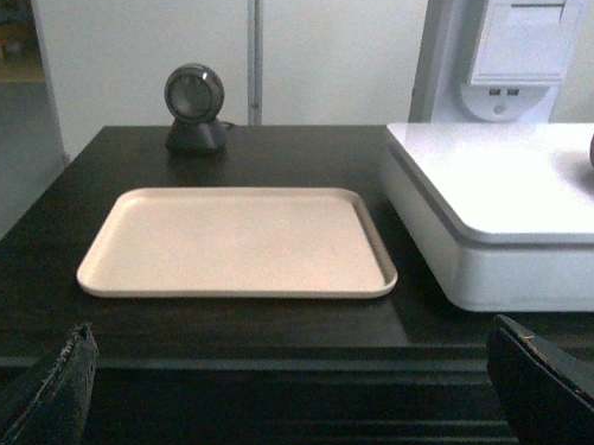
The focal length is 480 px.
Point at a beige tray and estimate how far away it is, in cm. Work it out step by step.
Location: (176, 241)
Edges: (94, 241), (382, 243)
Span in the image = sqrt((382 - 94)^2 + (243 - 241)^2) = 288 px
Actual span ≈ 30.2 cm
Depth = focal length * actual span / span in the image = 480 * 30.2 / 288 = 50.3 cm
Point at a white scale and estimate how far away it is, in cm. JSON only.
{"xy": [489, 240], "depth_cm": 36.0}
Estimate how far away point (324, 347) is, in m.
0.38
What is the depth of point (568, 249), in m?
0.36
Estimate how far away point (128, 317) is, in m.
0.42
